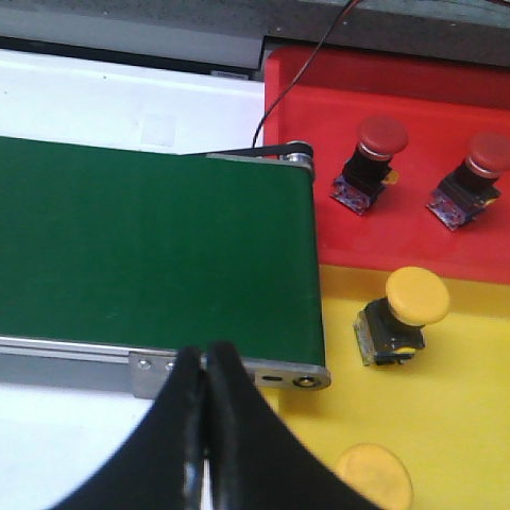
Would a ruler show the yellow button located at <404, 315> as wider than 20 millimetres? yep
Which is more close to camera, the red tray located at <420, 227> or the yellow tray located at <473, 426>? the yellow tray
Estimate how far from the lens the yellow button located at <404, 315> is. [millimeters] approximately 306 millimetres
